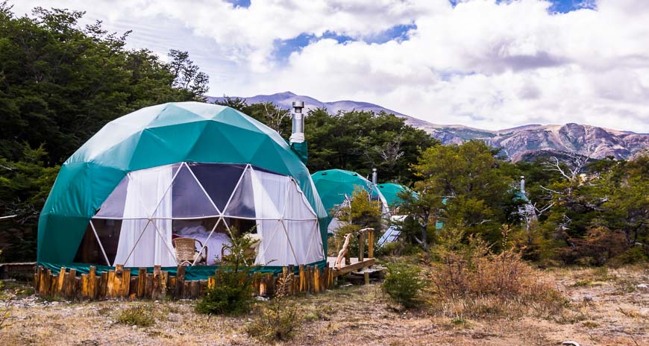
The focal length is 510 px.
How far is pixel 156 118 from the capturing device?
1168 cm

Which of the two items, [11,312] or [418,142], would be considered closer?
[11,312]

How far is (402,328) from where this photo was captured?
7.48 m

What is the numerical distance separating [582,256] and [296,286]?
1063 cm

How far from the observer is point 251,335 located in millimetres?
6688

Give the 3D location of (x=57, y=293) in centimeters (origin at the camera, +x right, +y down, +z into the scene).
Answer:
(-483, 218, 930)

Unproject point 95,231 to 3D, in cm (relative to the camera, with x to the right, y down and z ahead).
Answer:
(-461, 118, 1035)

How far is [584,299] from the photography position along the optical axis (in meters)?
9.70

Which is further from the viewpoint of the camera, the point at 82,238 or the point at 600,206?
the point at 600,206

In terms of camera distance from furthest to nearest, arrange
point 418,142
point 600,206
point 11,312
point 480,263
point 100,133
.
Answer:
point 418,142
point 600,206
point 100,133
point 480,263
point 11,312

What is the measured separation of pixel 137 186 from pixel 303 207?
3.66m

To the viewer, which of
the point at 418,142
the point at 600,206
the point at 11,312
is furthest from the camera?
the point at 418,142

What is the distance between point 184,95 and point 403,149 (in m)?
17.0

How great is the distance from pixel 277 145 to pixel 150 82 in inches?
887

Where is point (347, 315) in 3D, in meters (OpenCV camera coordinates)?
(0.39, 2.34, 8.41)

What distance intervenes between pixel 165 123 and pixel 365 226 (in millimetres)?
9923

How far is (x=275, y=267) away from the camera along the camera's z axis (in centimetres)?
1077

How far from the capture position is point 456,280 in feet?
29.9

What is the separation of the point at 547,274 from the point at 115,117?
55.0 ft

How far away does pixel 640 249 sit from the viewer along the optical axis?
15648 mm

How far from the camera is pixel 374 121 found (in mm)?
42375

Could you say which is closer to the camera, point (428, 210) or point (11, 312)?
point (11, 312)

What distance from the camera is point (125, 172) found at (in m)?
10.5
